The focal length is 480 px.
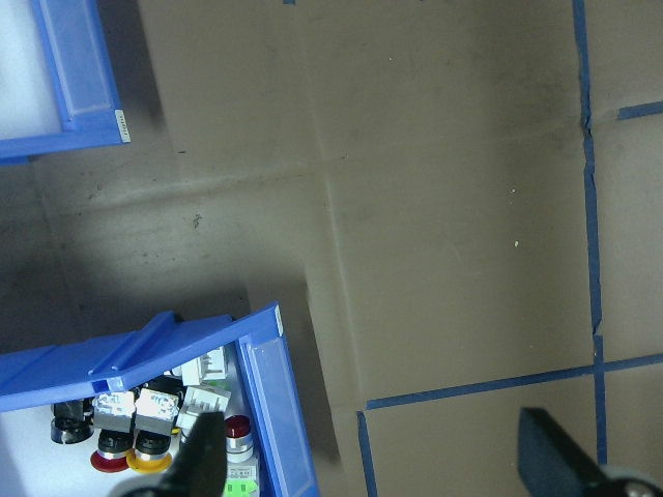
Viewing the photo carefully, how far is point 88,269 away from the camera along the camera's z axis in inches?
17.38

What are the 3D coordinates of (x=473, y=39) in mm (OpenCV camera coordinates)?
(117, -176, 404)

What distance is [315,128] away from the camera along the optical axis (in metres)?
0.418

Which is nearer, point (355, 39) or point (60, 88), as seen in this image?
point (60, 88)

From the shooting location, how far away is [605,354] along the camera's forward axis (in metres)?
0.466

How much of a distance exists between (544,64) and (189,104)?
307 millimetres

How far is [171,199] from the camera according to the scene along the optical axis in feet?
1.408

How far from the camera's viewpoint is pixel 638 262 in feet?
1.466

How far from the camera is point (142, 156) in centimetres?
42.1

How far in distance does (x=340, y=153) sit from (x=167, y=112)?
154mm

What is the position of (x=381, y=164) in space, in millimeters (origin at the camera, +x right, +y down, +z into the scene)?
(41, -74, 425)

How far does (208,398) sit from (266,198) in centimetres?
18.3

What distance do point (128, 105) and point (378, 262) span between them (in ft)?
0.850

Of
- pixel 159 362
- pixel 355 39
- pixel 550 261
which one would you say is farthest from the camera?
pixel 550 261

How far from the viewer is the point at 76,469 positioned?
1.518ft

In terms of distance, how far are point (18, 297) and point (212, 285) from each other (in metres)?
0.183

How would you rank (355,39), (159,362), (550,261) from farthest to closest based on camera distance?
(550,261), (355,39), (159,362)

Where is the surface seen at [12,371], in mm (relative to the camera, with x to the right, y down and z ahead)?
(-262, 100, 387)

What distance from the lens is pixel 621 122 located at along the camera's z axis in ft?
1.377

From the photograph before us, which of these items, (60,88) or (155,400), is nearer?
(60,88)

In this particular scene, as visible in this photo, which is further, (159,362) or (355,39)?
(355,39)

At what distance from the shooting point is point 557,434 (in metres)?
0.127

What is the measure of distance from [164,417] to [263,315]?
13.6 centimetres
